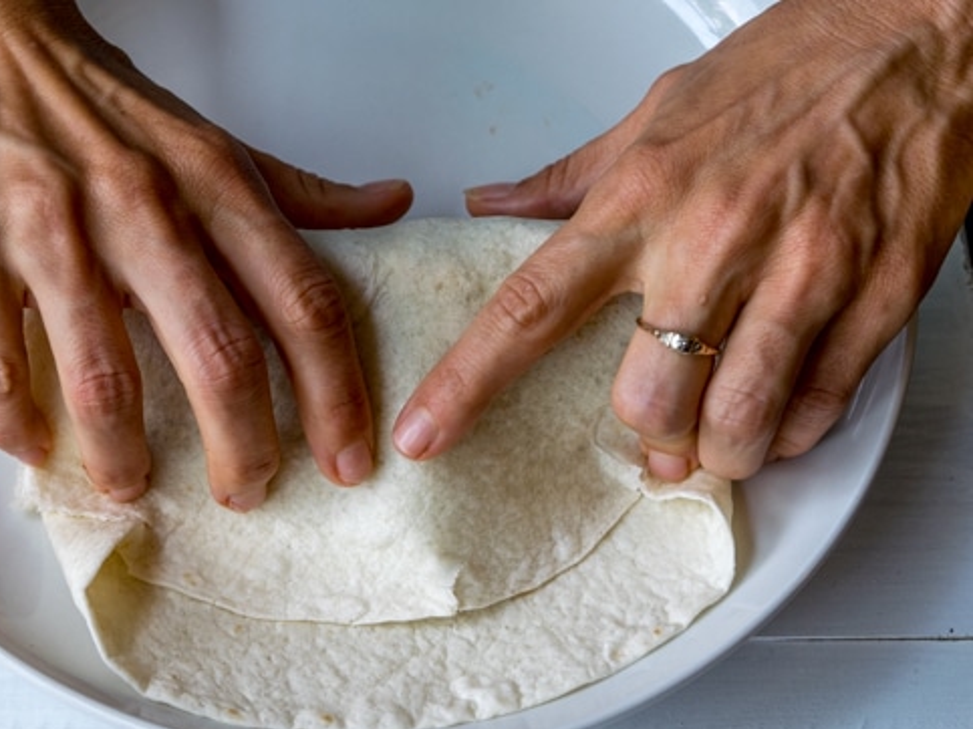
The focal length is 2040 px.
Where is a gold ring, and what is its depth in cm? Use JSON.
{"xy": [677, 341], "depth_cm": 46.1}
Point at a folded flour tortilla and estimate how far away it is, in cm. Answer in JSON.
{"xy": [399, 540], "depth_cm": 48.0}
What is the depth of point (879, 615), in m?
0.51
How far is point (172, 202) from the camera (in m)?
0.47
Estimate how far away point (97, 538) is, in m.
0.47
